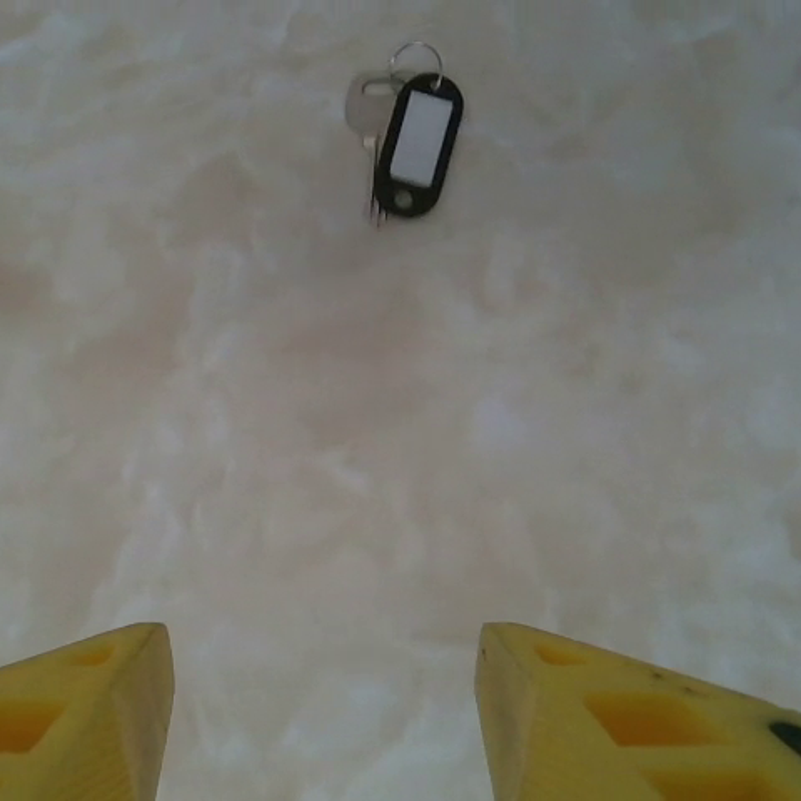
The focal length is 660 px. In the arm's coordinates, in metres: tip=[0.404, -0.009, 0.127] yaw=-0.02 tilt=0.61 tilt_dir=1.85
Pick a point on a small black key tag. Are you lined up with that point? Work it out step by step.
Small black key tag: at (429, 107)
Spot straight below the gripper: (395, 567)
Gap right in the picture ≈ 0.015 m
Gap up in the picture ≈ 0.149 m
Picture right, in the arm's axes = (cos(yaw), sin(yaw)) = (cos(-0.02), sin(-0.02)) = (1.000, -0.020)
Picture up, in the arm's axes = (-sin(yaw), cos(yaw)) = (0.020, 1.000)
Move = gap right × picture right + gap up × picture up = 0.015 × (1.000, -0.020) + 0.149 × (0.020, 1.000) = (0.018, 0.149) m
Goal = tip + move = (0.404, -0.009) + (0.018, 0.149) = (0.422, 0.140) m
Length of the move = √(0.018² + 0.149²) = 0.150 m
Lined up (within 0.02 m)? 0.150 ≥ 0.02, so no
